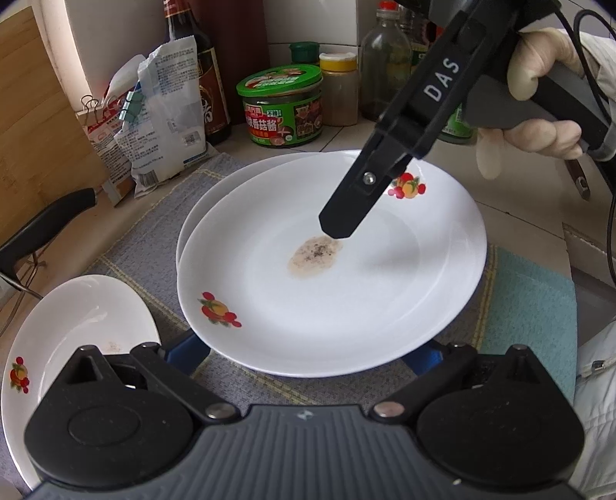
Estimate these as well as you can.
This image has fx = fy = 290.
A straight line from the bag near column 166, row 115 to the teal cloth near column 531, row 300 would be 15 in long.
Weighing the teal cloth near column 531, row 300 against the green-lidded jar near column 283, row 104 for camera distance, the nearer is the teal cloth.
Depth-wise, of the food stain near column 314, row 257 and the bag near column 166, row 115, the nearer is the food stain.
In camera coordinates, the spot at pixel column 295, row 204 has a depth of 8 in.
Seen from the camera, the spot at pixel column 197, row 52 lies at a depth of 10 in.
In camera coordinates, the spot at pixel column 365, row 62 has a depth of 12 in.
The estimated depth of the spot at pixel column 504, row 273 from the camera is 8 in.
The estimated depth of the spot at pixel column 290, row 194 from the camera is 8 in.
